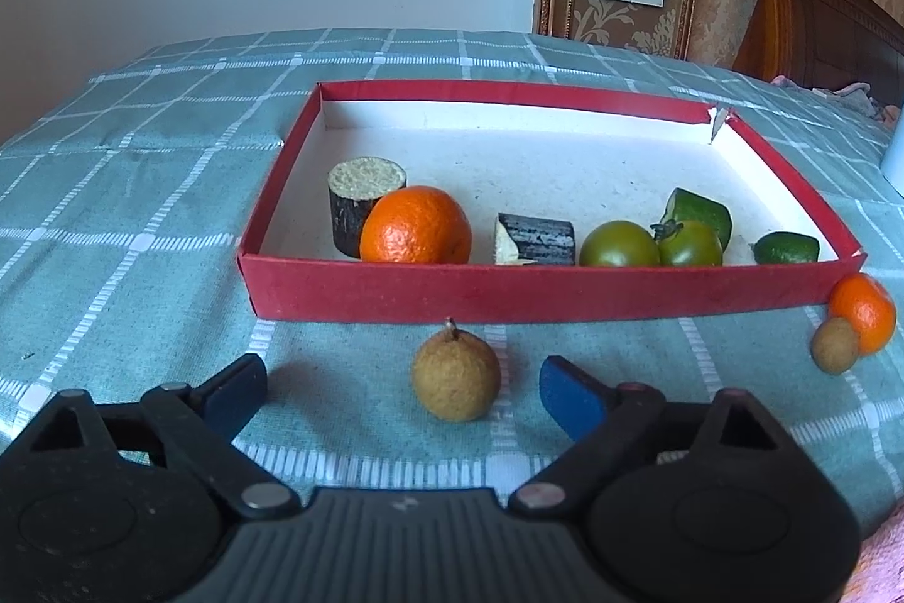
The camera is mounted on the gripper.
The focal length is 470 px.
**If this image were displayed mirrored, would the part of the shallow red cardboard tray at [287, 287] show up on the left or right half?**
right

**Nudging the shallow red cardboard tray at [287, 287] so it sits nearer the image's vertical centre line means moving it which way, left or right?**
right

